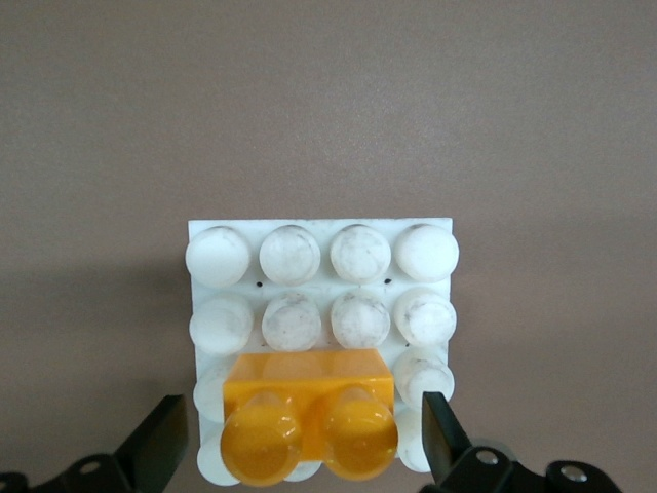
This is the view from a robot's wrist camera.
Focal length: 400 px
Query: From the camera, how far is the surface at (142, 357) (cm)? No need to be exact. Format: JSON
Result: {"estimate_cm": 20}
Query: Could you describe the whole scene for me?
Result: A white block covered in round studs, some with greyish scuffs, lies on a plain brownish surface. A glossy yellow-orange block with two visible studs sits on its near side. Black gripper fingers come in from the lower left and lower right, on either side of the blocks.
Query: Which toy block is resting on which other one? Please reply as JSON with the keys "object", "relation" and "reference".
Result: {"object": "yellow-orange block", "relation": "on", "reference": "white studded block"}
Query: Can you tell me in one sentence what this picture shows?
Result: A shiny yellow-orange toy building block sits on a white studded block, with two black gripper fingers reaching in from the bottom of the view.
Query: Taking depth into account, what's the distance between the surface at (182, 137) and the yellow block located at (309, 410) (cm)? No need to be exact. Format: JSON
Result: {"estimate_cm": 13}
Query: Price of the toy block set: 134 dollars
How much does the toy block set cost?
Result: 134 dollars
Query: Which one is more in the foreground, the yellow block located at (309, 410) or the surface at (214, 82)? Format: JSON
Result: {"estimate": "yellow block located at (309, 410)"}
